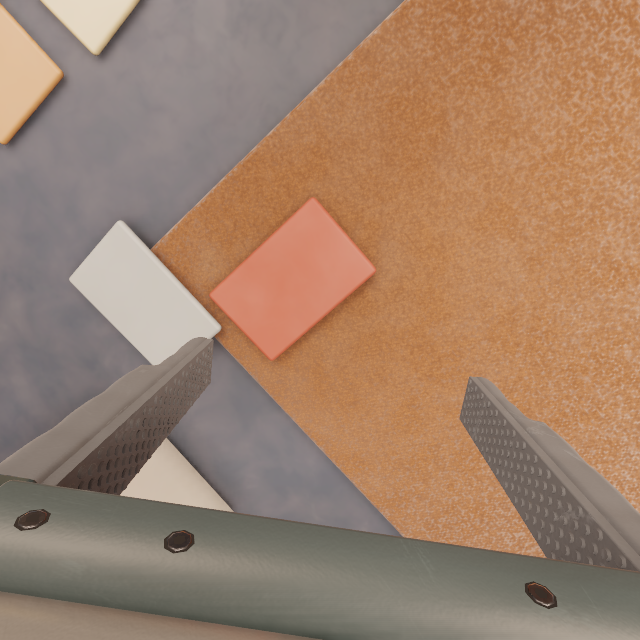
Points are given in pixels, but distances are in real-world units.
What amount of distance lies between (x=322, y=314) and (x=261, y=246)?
87 millimetres

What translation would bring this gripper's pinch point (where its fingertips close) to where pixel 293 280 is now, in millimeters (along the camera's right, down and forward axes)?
(-34, -68, 179)

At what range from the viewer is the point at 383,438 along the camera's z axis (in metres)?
0.43

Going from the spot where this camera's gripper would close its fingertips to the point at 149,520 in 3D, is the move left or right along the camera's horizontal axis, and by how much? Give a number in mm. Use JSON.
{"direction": "left", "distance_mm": 38}

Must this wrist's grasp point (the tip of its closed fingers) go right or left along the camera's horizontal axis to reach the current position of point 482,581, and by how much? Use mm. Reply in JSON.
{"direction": "right", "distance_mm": 17}

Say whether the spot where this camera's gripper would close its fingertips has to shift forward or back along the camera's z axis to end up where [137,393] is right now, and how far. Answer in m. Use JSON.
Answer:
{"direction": "back", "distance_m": 0.071}

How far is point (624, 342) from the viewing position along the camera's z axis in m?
0.39

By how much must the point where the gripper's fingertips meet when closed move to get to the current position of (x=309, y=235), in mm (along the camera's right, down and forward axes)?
(-19, -109, 169)

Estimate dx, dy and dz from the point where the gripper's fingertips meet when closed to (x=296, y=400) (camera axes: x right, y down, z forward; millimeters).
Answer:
(-34, 54, 217)

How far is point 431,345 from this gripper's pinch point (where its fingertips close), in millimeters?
221

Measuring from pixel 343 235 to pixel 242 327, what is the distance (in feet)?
0.43

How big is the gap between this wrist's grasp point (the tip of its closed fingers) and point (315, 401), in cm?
22.3

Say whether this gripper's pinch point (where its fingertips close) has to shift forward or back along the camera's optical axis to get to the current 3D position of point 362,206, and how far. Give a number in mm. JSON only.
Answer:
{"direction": "forward", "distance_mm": 168}

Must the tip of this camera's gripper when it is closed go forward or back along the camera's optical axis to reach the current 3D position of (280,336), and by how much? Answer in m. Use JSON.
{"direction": "forward", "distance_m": 0.193}

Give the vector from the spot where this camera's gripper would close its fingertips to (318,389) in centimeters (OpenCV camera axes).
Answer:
(-1.1, 4.2, 21.3)

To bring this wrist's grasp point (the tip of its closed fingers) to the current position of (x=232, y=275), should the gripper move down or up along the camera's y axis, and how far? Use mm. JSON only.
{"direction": "up", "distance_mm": 73}

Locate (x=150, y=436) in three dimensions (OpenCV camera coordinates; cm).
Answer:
(-5.8, 4.0, 13.7)

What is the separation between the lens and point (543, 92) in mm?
346

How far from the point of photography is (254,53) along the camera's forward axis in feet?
1.18

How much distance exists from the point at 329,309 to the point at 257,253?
0.09 meters
